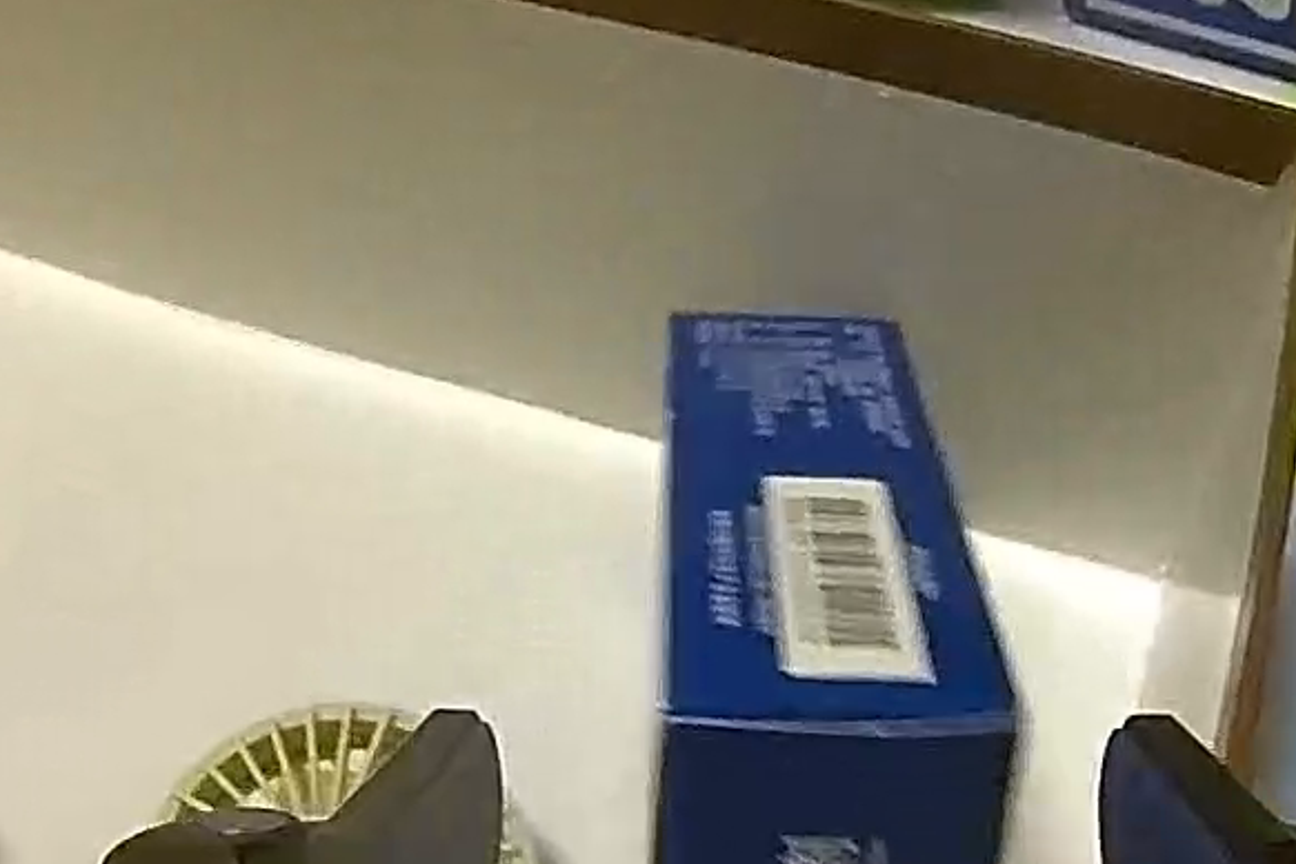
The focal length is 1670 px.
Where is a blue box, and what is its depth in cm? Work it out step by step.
Pixel: (834, 702)
Edge pixels: (662, 720), (1016, 730)
Apparent span = sqrt((1016 - 662)^2 + (730 - 720)^2) = 354 px
Actual span: about 3.7 cm
Depth = focal length * actual span / apparent span = 1670 * 3.7 / 354 = 17.5 cm
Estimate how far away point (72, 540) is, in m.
0.32
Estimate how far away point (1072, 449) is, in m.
0.29
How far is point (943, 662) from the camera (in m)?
0.18
